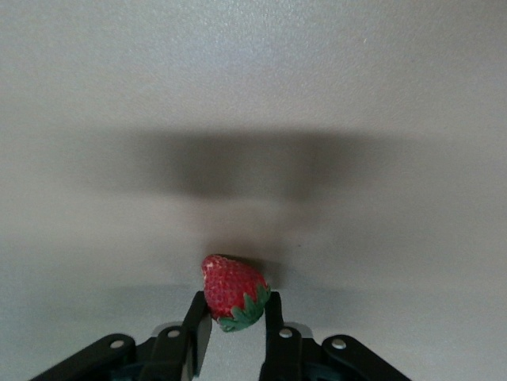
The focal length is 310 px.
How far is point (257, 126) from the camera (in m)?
0.130
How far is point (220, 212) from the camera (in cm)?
14.3
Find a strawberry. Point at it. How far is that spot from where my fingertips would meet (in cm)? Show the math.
Where the fingertips would meet: pixel (236, 310), depth ~ 16.4 cm
Strawberry: pixel (236, 290), depth ~ 13.7 cm
Forward = object depth - fingertip depth = 13.7 - 16.4 = -2.7 cm
Right of the fingertips ~ 0.2 cm
Down from the fingertips ~ -1.9 cm
Distance = sqrt(forward**2 + right**2 + down**2) = sqrt((-2.7)**2 + 0.2**2 + (-1.9)**2) = 3.3 cm
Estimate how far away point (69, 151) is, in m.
0.133
